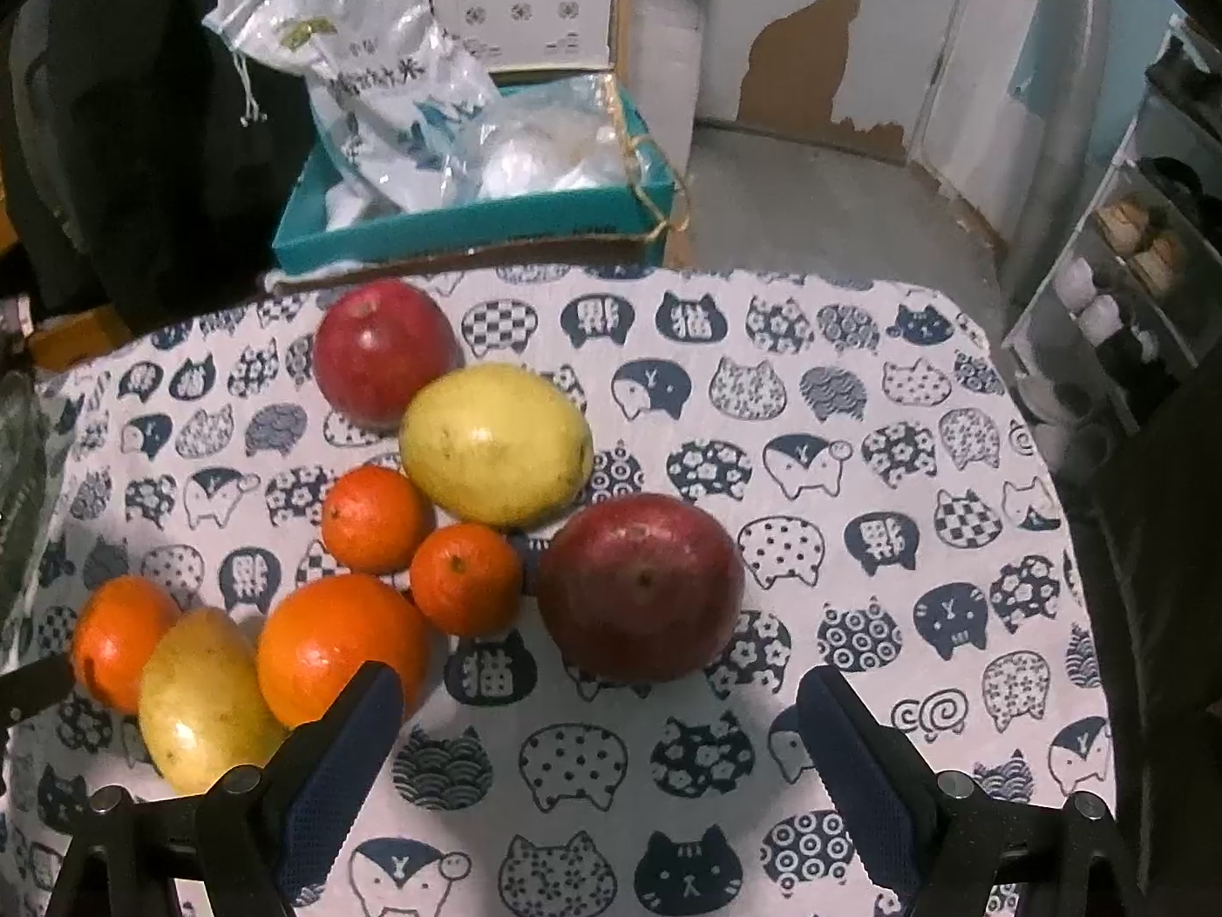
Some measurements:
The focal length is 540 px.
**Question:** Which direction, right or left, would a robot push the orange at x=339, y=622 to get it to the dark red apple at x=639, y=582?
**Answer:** Right

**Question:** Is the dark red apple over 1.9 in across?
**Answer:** Yes

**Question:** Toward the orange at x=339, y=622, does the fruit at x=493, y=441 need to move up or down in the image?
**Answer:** Down

